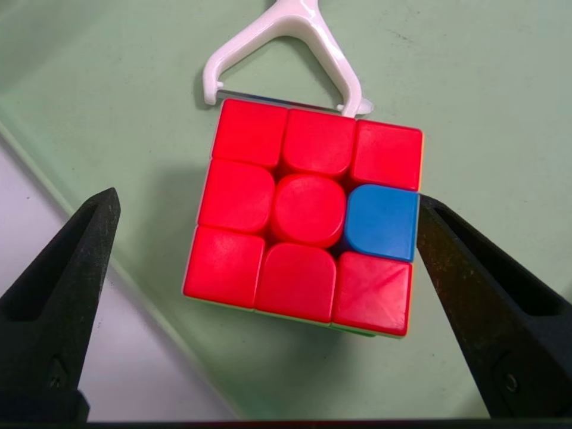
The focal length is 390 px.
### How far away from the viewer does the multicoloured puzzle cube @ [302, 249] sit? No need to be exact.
9 cm.

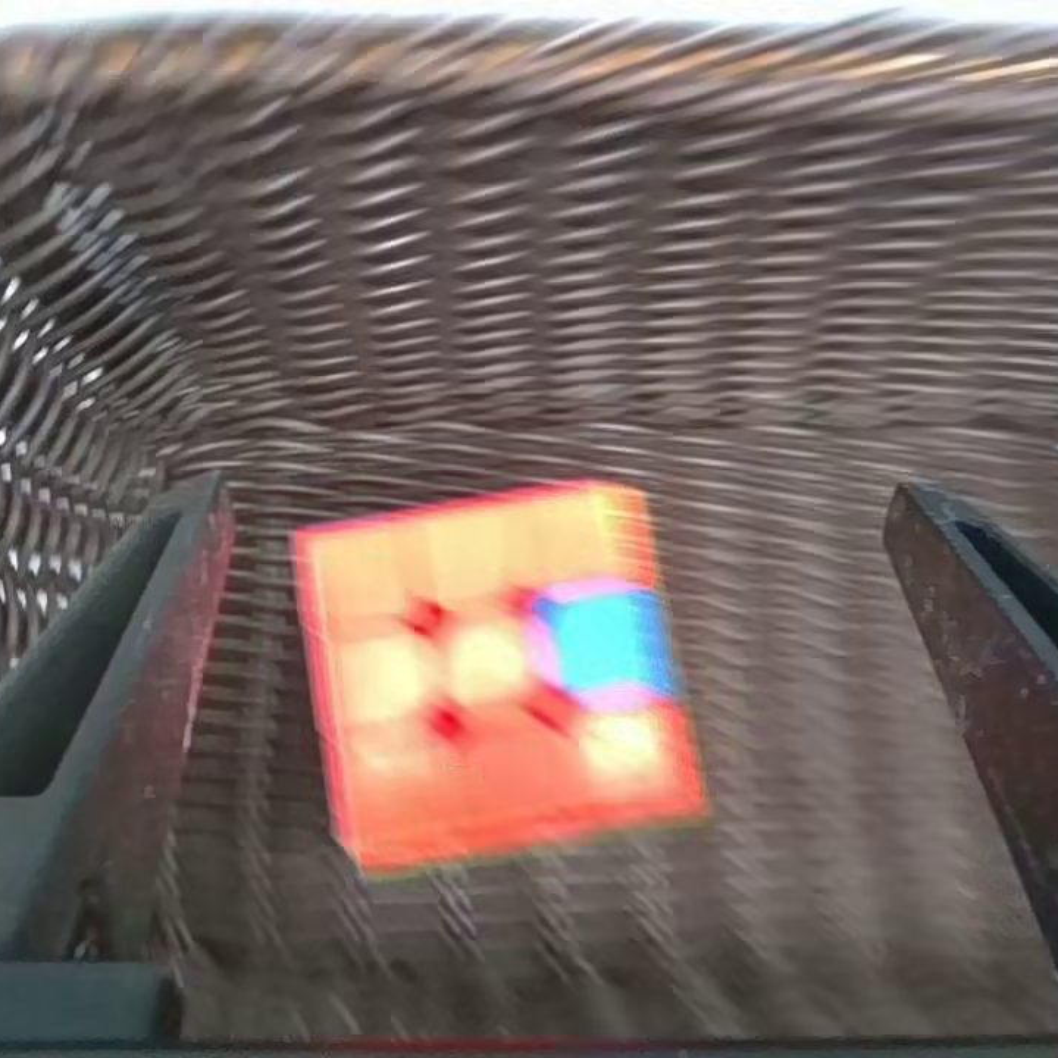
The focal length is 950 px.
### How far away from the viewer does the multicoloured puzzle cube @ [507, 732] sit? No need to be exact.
16 cm.

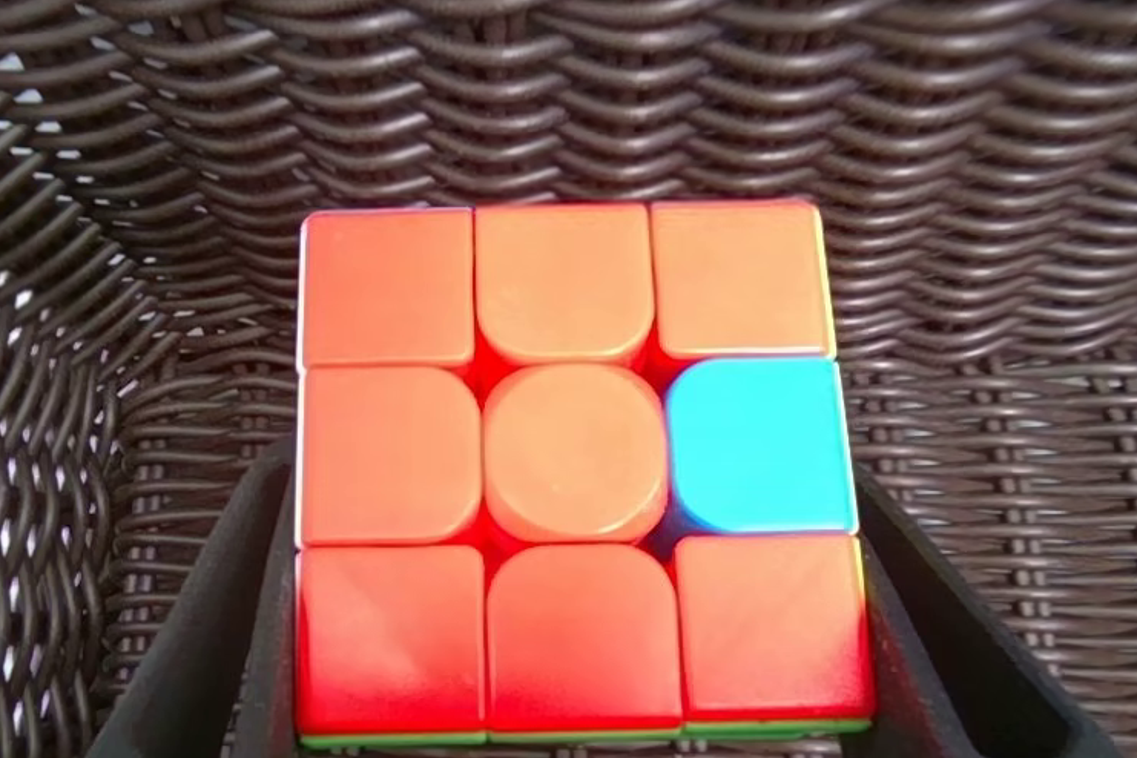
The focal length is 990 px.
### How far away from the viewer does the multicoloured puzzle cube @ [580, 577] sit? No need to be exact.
10 cm.

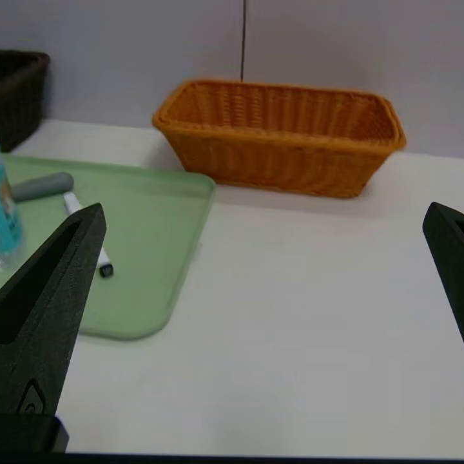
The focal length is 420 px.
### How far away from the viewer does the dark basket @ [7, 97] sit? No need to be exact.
55 cm.

